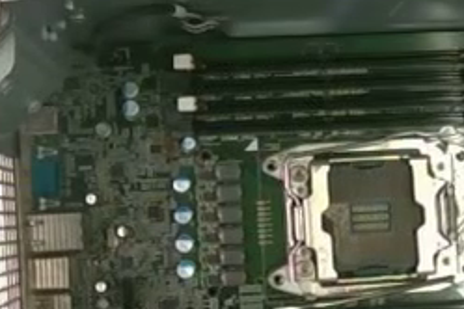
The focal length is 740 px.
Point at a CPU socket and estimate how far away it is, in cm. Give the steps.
Pixel: (371, 205)
Edge pixels: (288, 221), (456, 213)
Apparent size = √((456 - 288)² + (221 - 213)²) = 168 px
Real size ≈ 8.3 cm
Distance = focal length × real size / apparent size = 740 × 8.3 / 168 = 36.6 cm
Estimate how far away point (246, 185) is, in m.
0.360
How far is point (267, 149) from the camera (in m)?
0.361
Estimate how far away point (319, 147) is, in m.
0.360
